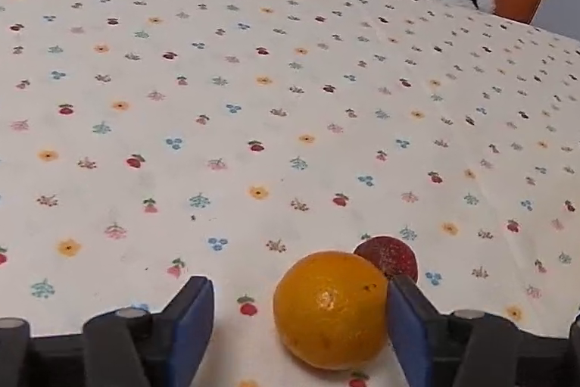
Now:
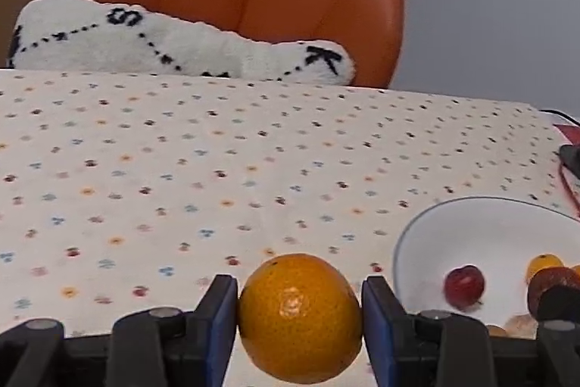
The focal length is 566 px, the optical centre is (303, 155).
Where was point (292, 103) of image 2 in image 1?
[459, 24]
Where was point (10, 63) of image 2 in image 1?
out of view
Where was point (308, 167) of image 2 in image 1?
[488, 91]
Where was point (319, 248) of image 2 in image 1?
[515, 177]
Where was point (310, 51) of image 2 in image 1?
out of view
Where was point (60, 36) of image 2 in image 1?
out of view
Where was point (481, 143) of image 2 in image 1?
out of view
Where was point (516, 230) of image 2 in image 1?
out of view
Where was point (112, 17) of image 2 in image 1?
out of view
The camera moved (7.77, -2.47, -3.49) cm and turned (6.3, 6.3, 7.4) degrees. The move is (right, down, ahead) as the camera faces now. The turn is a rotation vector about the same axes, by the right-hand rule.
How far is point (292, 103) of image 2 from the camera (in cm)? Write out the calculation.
In image 1: (459, 24)
Lens distortion: too large to triangulate
Estimated depth ~ 51.1 cm
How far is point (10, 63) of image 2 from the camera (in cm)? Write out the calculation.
In image 1: out of view, so can't triangulate
Estimated depth ~ 71.2 cm
